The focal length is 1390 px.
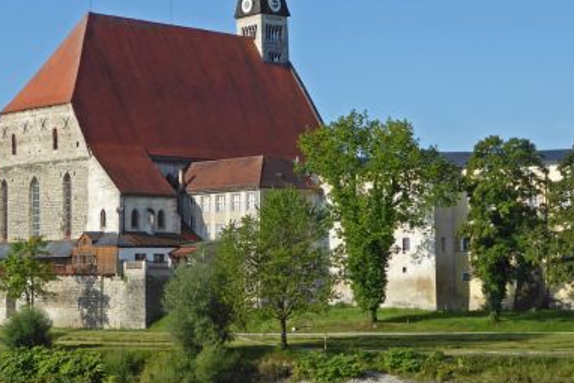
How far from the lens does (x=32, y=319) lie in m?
65.4

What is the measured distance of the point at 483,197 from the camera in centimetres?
7470

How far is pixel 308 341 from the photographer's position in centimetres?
6605

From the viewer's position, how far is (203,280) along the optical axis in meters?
62.4

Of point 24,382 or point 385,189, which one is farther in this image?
point 385,189

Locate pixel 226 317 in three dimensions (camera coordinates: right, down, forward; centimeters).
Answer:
(-270, 560, 6190)

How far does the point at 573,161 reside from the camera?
7136 cm

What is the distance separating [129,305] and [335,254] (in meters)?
14.8

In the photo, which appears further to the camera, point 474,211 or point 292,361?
point 474,211

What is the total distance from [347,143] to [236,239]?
48.1 feet

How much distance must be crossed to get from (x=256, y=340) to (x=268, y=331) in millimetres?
5153

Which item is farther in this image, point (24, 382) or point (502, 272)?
point (502, 272)

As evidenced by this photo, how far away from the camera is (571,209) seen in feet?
229

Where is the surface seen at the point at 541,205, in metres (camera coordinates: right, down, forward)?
(13.74, 0.73, 75.21)

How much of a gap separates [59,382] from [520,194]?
27.8 meters

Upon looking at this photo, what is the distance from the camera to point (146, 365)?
2388 inches

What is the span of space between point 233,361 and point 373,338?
9.93 m

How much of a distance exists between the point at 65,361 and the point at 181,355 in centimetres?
582

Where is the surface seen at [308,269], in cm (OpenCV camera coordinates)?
(101, 360, 6437)

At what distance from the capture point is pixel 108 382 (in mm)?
59844

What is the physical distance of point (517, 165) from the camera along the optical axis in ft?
247
